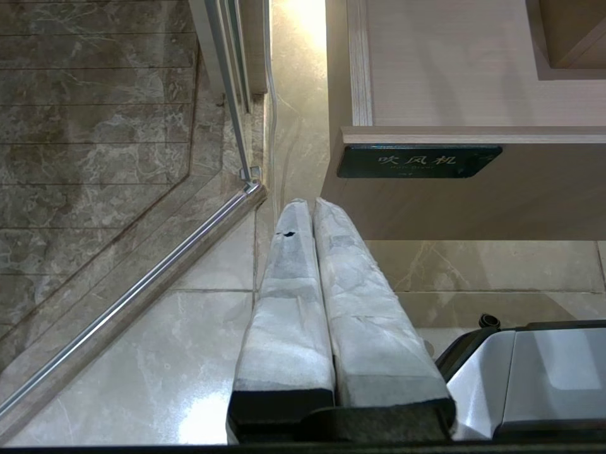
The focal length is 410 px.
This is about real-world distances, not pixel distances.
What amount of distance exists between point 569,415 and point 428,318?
0.863 feet

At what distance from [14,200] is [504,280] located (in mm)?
807

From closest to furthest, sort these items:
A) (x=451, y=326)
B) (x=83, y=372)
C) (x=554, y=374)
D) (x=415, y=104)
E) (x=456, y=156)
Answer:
(x=456, y=156) → (x=554, y=374) → (x=415, y=104) → (x=83, y=372) → (x=451, y=326)

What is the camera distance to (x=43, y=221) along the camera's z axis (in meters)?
0.636

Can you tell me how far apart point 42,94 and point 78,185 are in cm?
19.7

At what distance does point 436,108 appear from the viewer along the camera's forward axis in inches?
18.92

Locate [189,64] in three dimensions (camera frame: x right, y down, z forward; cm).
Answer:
(-20.9, -29.6, 74.1)

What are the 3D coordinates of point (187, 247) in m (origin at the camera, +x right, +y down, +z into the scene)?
(-0.180, 0.032, 0.627)

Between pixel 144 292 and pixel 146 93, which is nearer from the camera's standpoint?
pixel 144 292

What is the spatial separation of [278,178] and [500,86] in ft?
1.163

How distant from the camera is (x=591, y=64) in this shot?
19.52 inches

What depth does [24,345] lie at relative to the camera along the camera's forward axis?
0.587 metres

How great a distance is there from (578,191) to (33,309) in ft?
2.270

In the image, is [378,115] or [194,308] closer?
[378,115]

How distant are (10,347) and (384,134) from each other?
637mm

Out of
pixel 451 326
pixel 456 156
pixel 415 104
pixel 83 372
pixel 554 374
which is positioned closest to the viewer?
pixel 456 156

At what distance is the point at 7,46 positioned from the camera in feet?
2.397

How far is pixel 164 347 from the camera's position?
615 mm

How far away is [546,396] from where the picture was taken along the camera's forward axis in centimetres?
41.2

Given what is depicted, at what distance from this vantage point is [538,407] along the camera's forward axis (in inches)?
16.08

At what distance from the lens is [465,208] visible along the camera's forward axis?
0.337 m

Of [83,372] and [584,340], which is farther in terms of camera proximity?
[83,372]

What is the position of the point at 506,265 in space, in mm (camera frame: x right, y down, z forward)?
(330, 63, 697)
